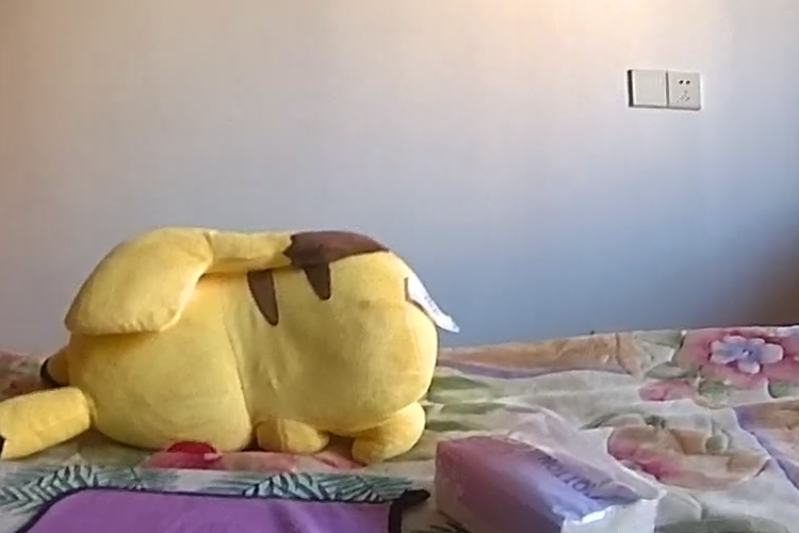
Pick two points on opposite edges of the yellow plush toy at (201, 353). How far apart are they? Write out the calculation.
Physical size ≈ 21.7 cm
Endpoints: (201, 229), (201, 440)
Size in pixels = 440 - 229 = 211 px
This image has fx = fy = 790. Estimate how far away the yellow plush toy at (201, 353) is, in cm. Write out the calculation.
Distance = focal length × physical size / size in pixels = 790 × 21.7 / 211 = 81.2 cm
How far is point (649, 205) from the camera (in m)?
1.635
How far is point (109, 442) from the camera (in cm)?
78.8
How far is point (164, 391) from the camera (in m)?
0.764
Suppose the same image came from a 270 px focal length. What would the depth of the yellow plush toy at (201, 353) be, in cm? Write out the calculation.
Distance = focal length × physical size / size in pixels = 270 × 21.7 / 211 = 27.8 cm
